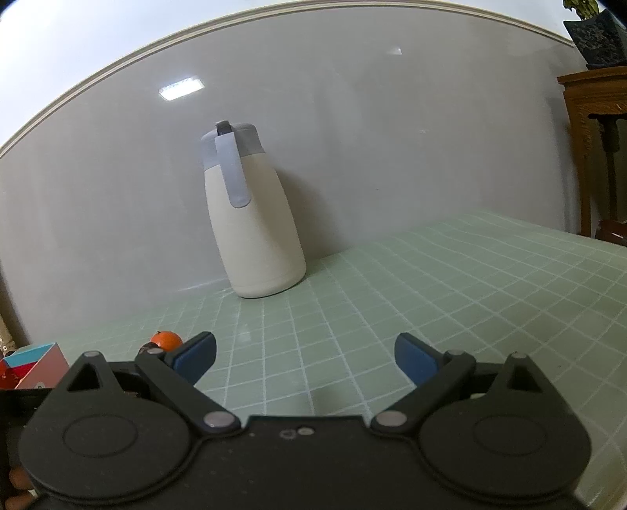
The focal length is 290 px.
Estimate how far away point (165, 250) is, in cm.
52.2
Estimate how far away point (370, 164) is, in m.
0.522
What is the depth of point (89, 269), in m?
0.510
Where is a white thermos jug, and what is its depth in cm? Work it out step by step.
Location: (255, 234)
Opposite edges: (210, 218), (285, 196)
Apparent size = √((285 - 210)² + (218 - 196)²) = 78 px
Physical size ≈ 11.6 cm
Depth = focal length × physical size / apparent size = 290 × 11.6 / 78 = 43.1 cm
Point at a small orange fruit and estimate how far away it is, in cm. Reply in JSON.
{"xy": [168, 340], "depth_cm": 29.4}
